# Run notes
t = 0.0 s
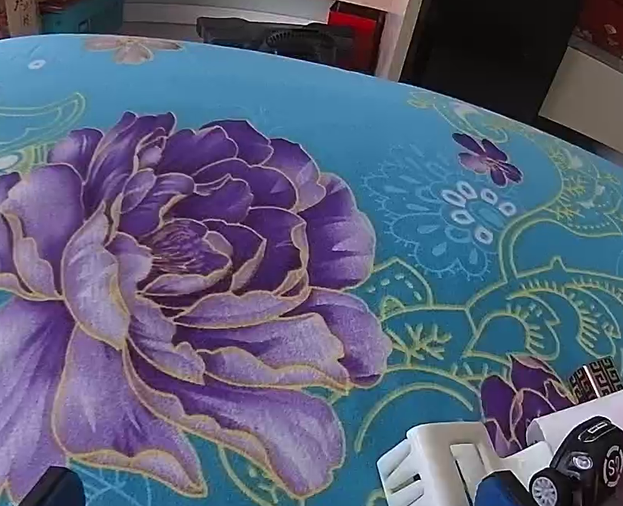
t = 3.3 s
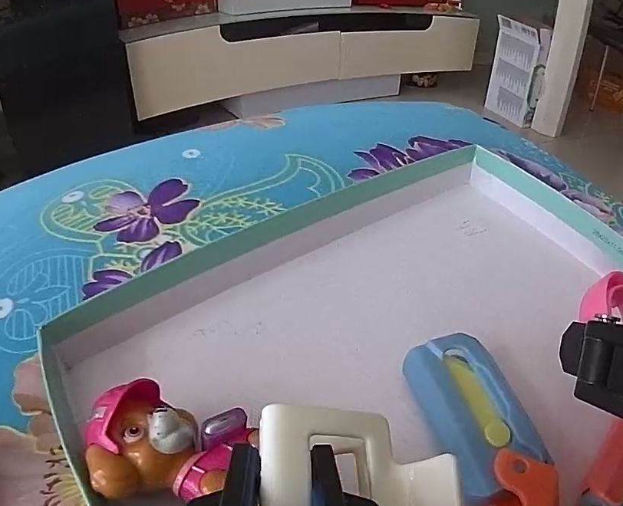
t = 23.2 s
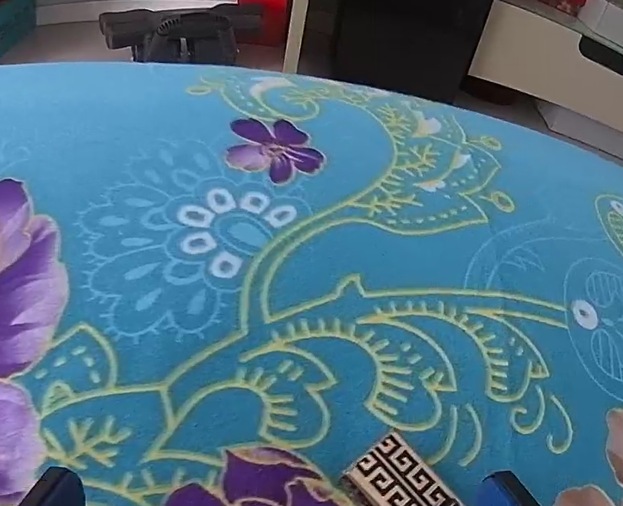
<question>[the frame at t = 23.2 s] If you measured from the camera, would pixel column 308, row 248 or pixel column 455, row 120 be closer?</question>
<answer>pixel column 308, row 248</answer>
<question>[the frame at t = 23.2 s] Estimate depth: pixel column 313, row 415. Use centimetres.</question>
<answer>14.1</answer>
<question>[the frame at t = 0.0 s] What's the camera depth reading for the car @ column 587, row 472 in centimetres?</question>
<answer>9.9</answer>
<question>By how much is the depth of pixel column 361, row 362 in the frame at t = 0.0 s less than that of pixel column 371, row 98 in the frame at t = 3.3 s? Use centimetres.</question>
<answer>149.7</answer>
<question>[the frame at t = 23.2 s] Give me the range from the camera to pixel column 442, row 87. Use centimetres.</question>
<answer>113.4</answer>
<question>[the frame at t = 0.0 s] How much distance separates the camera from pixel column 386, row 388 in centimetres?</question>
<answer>16.3</answer>
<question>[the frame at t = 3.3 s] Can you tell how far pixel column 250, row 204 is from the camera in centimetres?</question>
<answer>29.6</answer>
